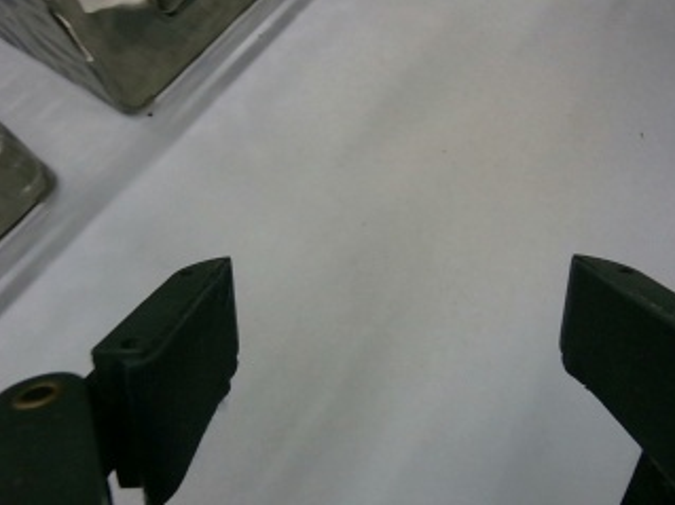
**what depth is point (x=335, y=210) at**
It's about 20.8 centimeters away.

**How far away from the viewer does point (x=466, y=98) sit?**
Its depth is about 23.0 centimeters.

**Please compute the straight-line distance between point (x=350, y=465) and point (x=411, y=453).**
About 2.4 centimeters.

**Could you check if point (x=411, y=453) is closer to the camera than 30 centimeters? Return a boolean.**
True

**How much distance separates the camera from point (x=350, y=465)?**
Maybe 17.1 centimeters.

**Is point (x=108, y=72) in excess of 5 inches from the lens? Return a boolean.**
True

